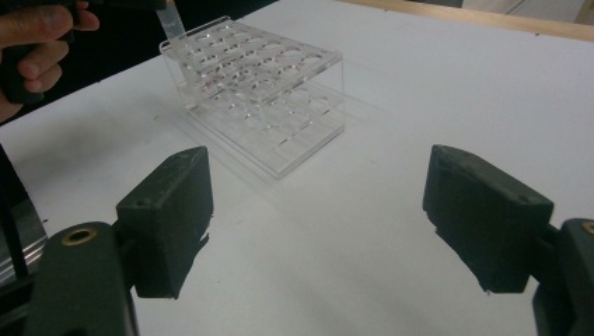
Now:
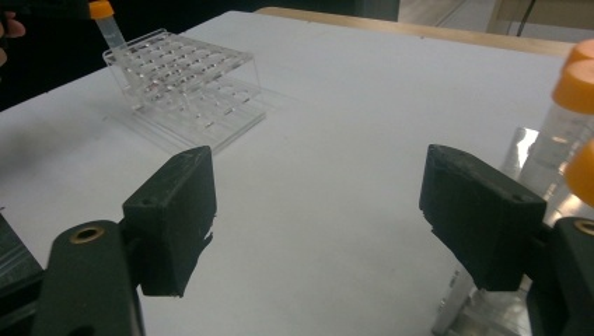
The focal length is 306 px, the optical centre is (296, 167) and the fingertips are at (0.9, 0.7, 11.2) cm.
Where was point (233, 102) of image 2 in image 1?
[309, 112]
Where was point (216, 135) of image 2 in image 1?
[287, 152]
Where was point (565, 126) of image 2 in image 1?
out of view
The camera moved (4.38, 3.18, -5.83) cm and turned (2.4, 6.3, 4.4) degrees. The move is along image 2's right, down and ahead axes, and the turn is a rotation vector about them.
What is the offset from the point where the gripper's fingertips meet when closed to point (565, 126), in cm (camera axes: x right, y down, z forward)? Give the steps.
Same point in image 1: out of view, so can't triangulate
Estimated depth ≈ 11.6 cm
Right of the camera = (x − centre x) × depth / focal length = (565 − 296) × 11.6 / 306 = 10.2 cm
Down from the camera = (y − centre y) × depth / focal length = (126 − 167) × 11.6 / 306 = -1.6 cm
Offset = (right, down, depth) − fingertips = (10.2, -1.6, 11.6) − (0.9, 0.7, 11.2) = (9.3, -2.3, 0.4) cm
Between the fingers? no
